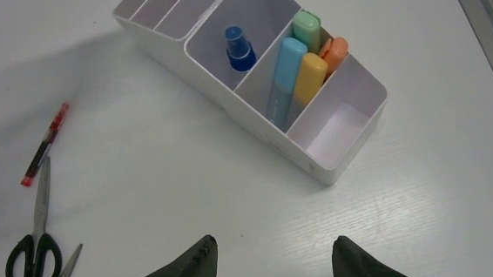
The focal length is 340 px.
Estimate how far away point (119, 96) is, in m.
0.418
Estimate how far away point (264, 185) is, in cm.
37.2
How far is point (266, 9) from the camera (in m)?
0.305
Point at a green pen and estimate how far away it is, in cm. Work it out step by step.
Position in the image: (306, 24)
Opposite edges: (293, 32), (320, 32)
Apparent span = 320 - 293 = 27 px
Physical span ≈ 2.2 cm
Distance = focal length * physical span / apparent span = 340 * 2.2 / 27 = 27.7 cm
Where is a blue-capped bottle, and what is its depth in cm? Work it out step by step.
Position in the image: (240, 52)
Opposite edges: (228, 57), (254, 51)
Apparent span = sqrt((254 - 228)^2 + (57 - 51)^2) = 27 px
Physical span ≈ 2.2 cm
Distance = focal length * physical span / apparent span = 340 * 2.2 / 27 = 27.7 cm
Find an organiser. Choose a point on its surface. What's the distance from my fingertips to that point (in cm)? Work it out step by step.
Where the fingertips would meet: at (274, 244), depth ≈ 14.9 cm
Organiser: at (350, 114), depth ≈ 36.9 cm
Forward = object depth - fingertip depth = 36.9 - 14.9 = 22.0 cm
Right of the fingertips ≈ 7.9 cm
Down from the fingertips ≈ -10.5 cm
Total distance = sqrt(forward^2 + right^2 + down^2) = sqrt(22.0^2 + 7.9^2 + (-10.5)^2) = 25.6 cm
